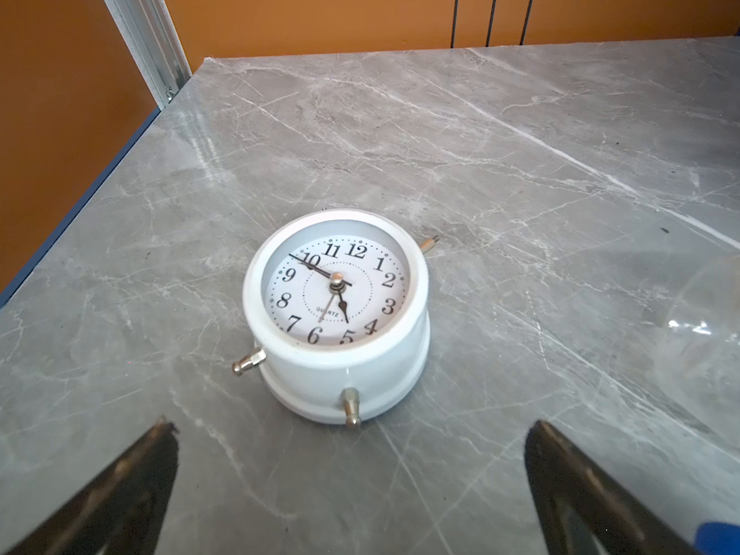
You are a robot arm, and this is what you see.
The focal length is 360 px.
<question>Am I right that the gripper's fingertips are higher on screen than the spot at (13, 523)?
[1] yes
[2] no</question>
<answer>[1] yes</answer>
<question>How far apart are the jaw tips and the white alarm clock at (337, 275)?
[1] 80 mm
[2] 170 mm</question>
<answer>[1] 80 mm</answer>
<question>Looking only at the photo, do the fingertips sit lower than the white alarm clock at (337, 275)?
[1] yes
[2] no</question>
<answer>[1] yes</answer>
